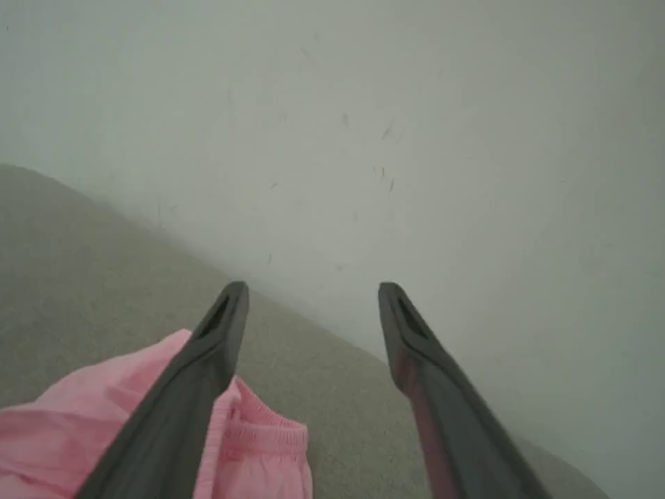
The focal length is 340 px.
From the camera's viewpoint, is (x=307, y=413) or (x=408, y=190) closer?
(x=307, y=413)

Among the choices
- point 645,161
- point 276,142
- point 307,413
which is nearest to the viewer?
point 307,413

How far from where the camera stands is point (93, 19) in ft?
1.860

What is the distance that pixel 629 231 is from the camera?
1.315ft

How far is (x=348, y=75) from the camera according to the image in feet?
1.481

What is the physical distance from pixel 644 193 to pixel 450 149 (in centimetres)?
21.6

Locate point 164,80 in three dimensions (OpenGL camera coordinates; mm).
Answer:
(-283, 284, -553)

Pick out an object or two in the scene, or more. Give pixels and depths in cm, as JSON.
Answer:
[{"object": "garment", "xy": [46, 430], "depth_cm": 17.8}]

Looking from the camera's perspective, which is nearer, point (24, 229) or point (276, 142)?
point (24, 229)

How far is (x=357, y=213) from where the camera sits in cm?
50.7

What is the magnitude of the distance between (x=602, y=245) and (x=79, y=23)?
2.960ft

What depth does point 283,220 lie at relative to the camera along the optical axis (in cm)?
55.6

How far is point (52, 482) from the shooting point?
0.170 meters

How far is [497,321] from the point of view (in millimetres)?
484

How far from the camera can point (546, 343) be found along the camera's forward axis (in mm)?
469

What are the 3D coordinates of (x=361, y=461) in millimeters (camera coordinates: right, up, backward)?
(25, -186, -299)

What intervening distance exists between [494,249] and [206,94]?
489mm

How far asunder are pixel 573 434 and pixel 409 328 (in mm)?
569
